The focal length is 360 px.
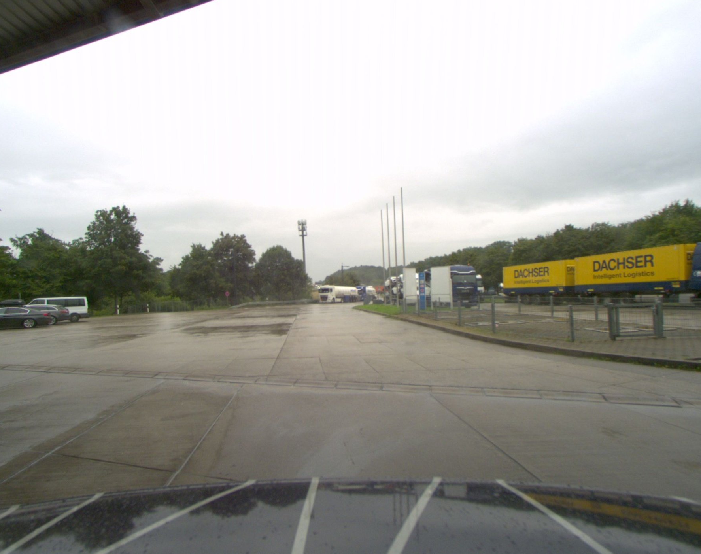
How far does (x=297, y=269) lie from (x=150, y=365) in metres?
58.7

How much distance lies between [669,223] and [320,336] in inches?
1769

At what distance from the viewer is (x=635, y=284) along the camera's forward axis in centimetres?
2668

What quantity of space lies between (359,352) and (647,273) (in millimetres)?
24872

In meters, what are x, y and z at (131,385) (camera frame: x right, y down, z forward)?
(-4.39, 2.15, 6.65)

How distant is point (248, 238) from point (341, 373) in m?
59.2

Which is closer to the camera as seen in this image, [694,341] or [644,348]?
[644,348]

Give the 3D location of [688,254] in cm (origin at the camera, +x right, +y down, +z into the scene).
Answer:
(1996, -123, 2389)

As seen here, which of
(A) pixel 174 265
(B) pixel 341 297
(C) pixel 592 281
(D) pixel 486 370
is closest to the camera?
(D) pixel 486 370

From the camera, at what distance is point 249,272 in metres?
58.8

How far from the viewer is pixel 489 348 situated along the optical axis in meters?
10.5

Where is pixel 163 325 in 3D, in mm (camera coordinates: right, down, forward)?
(-12145, 3077, 21800)

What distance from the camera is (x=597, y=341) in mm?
9923

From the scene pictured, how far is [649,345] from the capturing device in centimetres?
915

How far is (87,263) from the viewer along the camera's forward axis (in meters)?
37.6

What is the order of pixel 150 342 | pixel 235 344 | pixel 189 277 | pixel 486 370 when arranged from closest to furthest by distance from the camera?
pixel 486 370
pixel 235 344
pixel 150 342
pixel 189 277

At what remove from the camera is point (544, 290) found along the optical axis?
114 feet

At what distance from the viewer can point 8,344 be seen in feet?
42.9

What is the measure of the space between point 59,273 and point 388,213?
36.4 meters

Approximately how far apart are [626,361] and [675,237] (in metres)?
43.6

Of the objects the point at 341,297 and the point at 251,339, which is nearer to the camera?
the point at 251,339

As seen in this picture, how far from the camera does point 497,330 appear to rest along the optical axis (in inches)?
513

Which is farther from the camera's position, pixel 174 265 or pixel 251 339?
pixel 174 265
